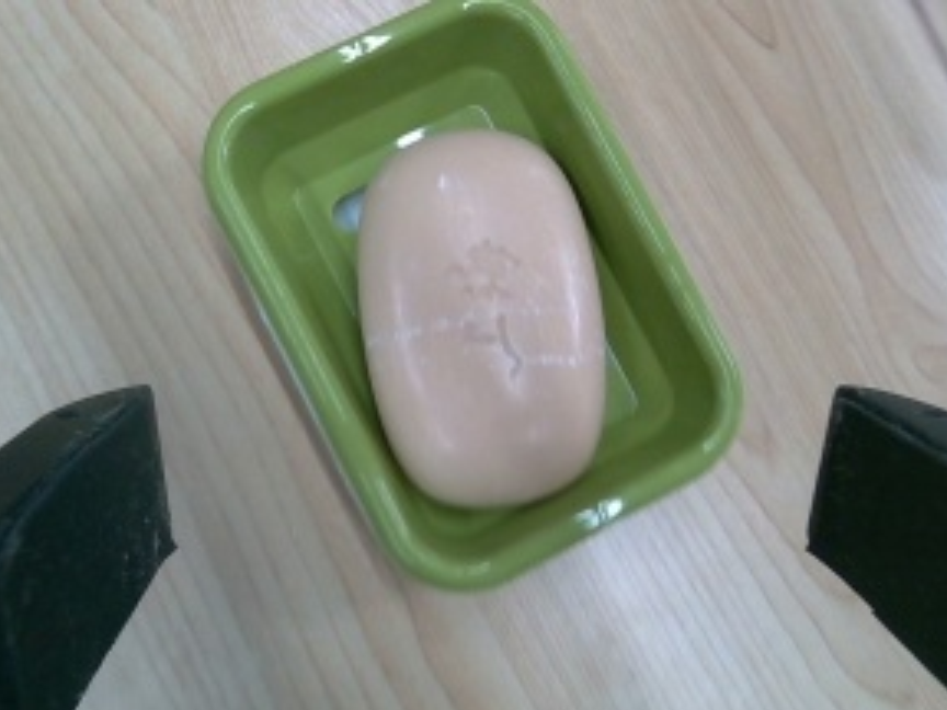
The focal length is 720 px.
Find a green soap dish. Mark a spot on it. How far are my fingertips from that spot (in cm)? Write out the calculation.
Where the fingertips would meet: pixel (505, 435), depth ≈ 11.2 cm
Green soap dish: pixel (261, 149), depth ≈ 17.5 cm
Ahead = object depth - fingertip depth = 17.5 - 11.2 = 6.3 cm
Right of the fingertips ≈ -5.5 cm
Down from the fingertips ≈ -6.7 cm
Total distance = √(ahead² + right² + down²) = √(6.3² + (-5.5)² + (-6.7)²) = 10.7 cm
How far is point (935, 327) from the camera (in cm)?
20.8
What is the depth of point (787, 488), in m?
0.202
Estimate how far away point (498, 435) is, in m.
0.163
